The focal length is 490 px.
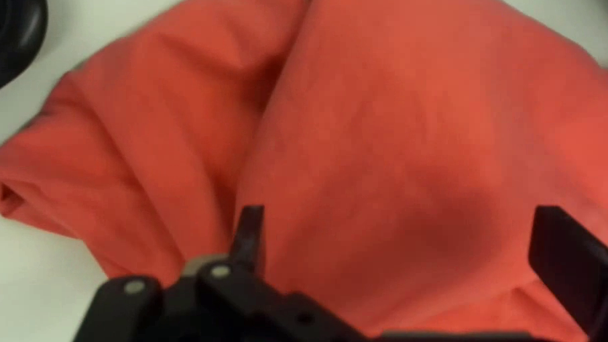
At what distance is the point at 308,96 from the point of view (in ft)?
0.653

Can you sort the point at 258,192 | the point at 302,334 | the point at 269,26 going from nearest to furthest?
the point at 302,334
the point at 258,192
the point at 269,26

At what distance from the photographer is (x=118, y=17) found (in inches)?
8.98

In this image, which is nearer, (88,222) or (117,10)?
(88,222)

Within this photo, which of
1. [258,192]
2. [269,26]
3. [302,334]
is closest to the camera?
[302,334]

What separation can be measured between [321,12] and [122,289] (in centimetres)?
14.2

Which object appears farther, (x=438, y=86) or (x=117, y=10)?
(x=117, y=10)

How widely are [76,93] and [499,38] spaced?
0.627 feet

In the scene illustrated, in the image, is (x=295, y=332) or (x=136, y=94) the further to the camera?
(x=136, y=94)

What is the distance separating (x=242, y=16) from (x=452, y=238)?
0.131 m

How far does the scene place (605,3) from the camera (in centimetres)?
28.4

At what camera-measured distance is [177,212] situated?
19.2 cm

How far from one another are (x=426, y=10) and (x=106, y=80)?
14.0 cm

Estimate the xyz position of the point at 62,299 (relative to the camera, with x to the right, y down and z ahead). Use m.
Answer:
(-0.111, 0.059, 0.226)

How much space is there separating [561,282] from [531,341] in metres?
0.055

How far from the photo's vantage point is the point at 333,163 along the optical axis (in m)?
0.196

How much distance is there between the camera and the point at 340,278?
0.187m

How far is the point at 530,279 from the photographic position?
19.3 cm

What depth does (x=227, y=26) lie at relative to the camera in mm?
217

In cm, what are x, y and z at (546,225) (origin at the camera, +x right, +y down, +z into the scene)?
(7.3, 1.6, 14.9)

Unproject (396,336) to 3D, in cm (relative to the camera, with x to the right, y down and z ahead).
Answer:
(1.8, 3.3, 9.8)

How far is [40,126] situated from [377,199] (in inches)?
5.69

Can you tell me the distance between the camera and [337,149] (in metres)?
0.197
